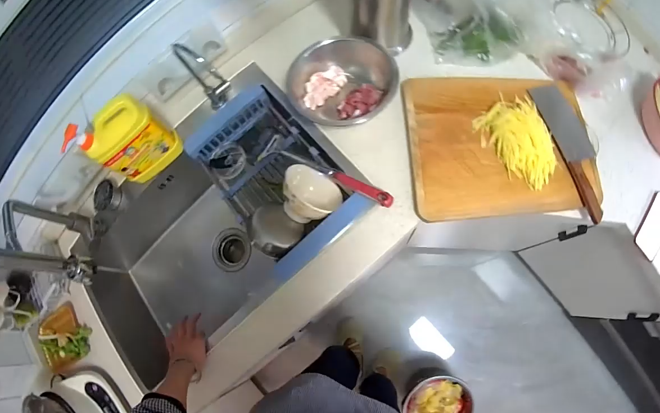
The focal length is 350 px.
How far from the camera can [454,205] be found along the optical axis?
22.46 inches

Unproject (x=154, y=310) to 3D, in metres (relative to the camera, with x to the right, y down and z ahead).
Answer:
(-0.506, 0.284, 0.861)

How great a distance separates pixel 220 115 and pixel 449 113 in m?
0.480

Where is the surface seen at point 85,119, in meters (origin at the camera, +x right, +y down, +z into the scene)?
(-0.552, -0.195, 0.611)

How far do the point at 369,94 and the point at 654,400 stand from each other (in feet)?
5.015

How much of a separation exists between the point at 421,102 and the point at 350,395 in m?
0.638

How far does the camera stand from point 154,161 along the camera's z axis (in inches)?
25.87

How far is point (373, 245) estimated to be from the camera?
60.5 centimetres

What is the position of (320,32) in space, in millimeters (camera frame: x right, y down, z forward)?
(-31, -407, 742)

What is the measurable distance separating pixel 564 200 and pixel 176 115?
0.847 m

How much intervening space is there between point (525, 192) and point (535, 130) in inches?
4.84

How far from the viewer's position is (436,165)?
1.976 ft

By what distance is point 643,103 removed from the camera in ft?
1.921

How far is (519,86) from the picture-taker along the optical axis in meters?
0.617

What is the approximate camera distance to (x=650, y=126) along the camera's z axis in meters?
0.558

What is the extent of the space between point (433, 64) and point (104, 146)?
679 mm

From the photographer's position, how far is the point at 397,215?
1.988ft

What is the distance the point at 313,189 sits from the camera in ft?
2.248
